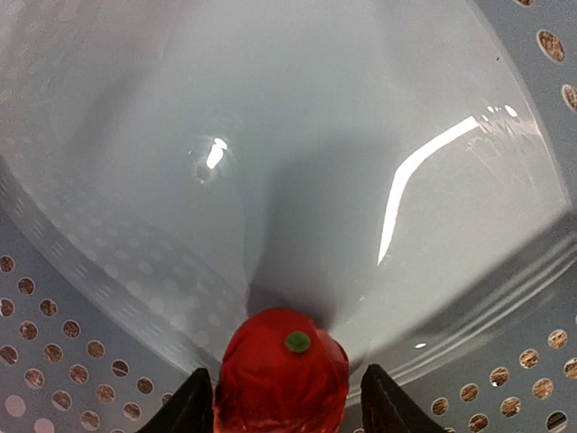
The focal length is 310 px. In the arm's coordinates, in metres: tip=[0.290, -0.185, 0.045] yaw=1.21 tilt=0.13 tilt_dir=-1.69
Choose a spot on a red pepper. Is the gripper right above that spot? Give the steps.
Red pepper: pixel (283, 383)
Where the gripper would land: (296, 325)
Error right in the image ≈ 0.000 m
Error up in the image ≈ 0.016 m, after correcting for the viewing angle (in raw pixels, the point is below the landing spot)
Image right, in the arm's axes = (cos(yaw), sin(yaw)) = (cos(1.21), sin(1.21)) = (0.353, 0.936)
Image up, in the arm's axes = (-sin(yaw), cos(yaw)) = (-0.936, 0.353)
Move = error right × image right + error up × image up = 0.000 × (0.353, 0.936) + 0.016 × (-0.936, 0.353) = (-0.015, 0.006) m
Goal = tip + move = (0.290, -0.185) + (-0.015, 0.006) = (0.275, -0.179) m
Length of the move = √((-0.015)² + 0.006²) = 0.016 m
Lined up (within 0.02 m)? 0.016 < 0.02, so yes
